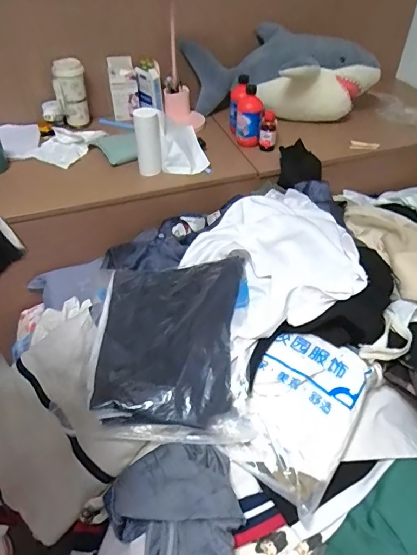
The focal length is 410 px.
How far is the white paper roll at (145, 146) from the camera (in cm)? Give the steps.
Opposite edges: (144, 107), (152, 176)
Physical span ≈ 17.7 cm
Apparent span = sqrt((152 - 144)^2 + (176 - 107)^2) = 69 px
Distance from the camera = focal length * physical span / apparent span = 410 * 17.7 / 69 = 105.2 cm
